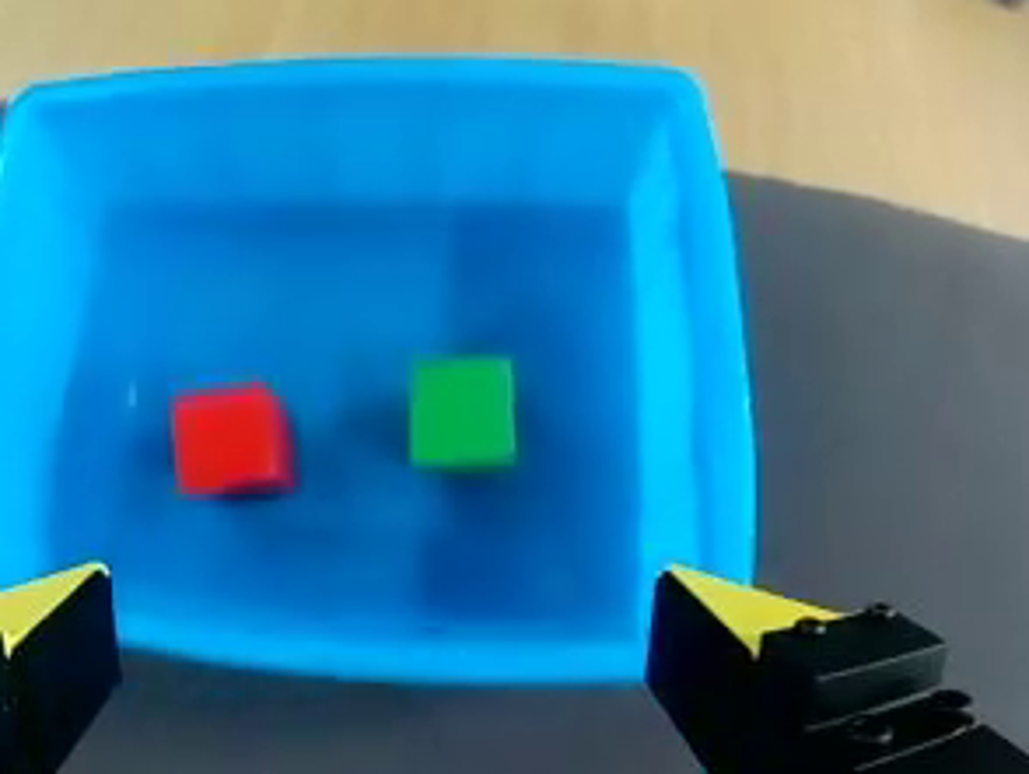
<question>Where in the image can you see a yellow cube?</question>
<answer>I'd need a view that shows the yellow cube, and this one doesn't.</answer>
<question>Can you see the red cube? (yes/no)</question>
<answer>yes</answer>
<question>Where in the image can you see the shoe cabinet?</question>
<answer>No shoe cabinet in view, so I can't say.</answer>
